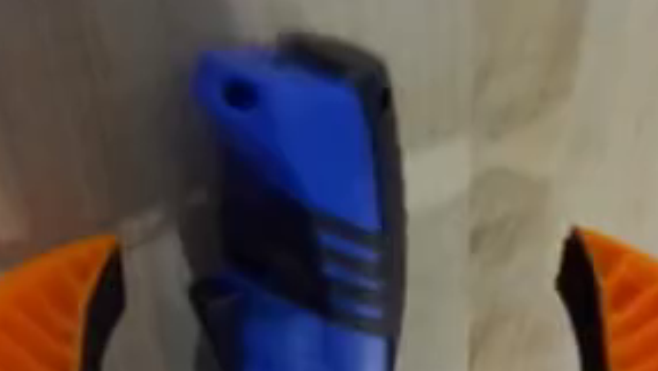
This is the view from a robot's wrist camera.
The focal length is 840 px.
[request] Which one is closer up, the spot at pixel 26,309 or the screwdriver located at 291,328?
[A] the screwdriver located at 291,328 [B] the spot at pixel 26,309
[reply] [B] the spot at pixel 26,309
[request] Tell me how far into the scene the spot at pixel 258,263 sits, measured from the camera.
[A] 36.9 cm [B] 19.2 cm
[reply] [B] 19.2 cm
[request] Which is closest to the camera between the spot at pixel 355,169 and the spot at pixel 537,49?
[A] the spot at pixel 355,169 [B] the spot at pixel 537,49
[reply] [A] the spot at pixel 355,169
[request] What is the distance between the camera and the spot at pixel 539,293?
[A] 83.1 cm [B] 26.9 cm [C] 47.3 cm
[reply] [B] 26.9 cm
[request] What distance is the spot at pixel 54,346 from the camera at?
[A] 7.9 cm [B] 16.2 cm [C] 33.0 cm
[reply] [B] 16.2 cm
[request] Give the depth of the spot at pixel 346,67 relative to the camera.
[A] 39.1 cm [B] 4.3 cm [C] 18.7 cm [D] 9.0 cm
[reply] [C] 18.7 cm
